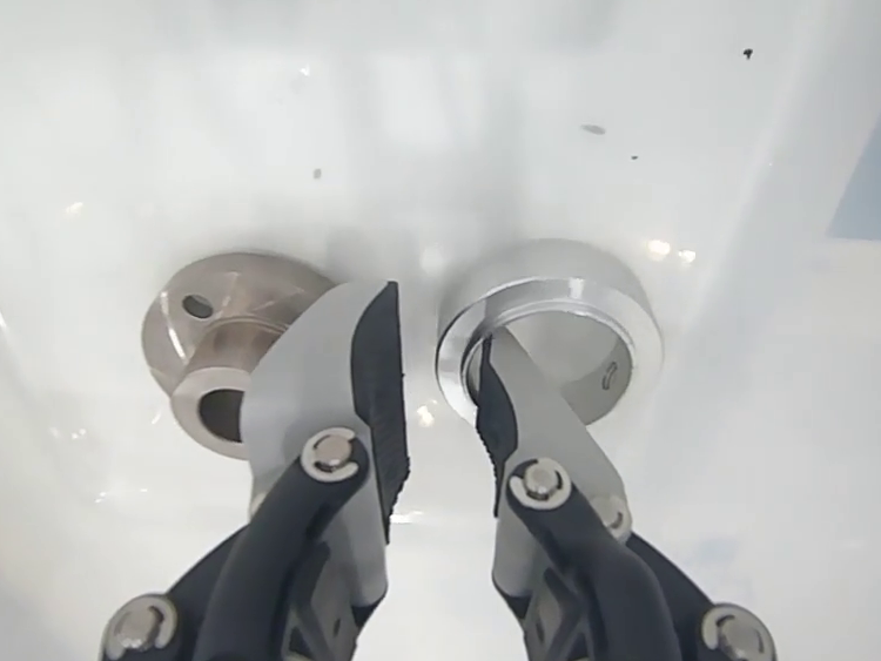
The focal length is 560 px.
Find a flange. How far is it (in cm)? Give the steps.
Pixel: (222, 310)
Endpoints: (177, 420), (262, 254)
Apparent size = √((262 − 177)² + (420 − 254)²) = 186 px
Real size ≈ 4.1 cm
Distance = focal length × real size / apparent size = 560 × 4.1 / 186 = 12.3 cm
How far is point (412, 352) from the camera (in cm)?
14.2
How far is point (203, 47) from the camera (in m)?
0.099
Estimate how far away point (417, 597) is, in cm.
22.5
